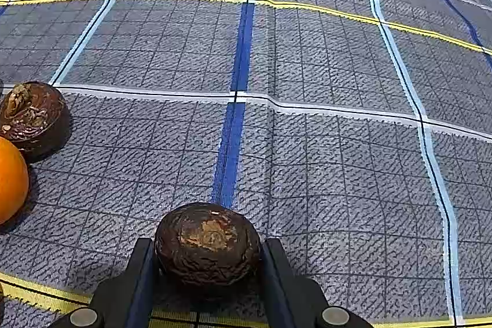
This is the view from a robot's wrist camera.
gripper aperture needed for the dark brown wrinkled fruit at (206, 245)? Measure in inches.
about 1.2 inches
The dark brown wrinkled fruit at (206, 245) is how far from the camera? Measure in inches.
about 4.2 inches
